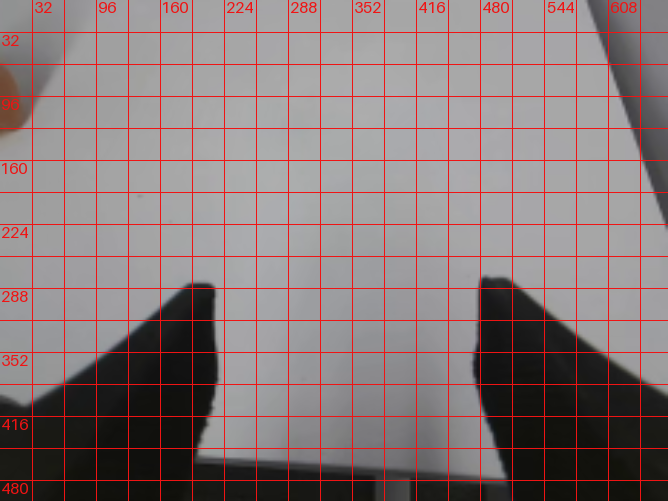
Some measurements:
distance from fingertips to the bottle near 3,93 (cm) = 40.0
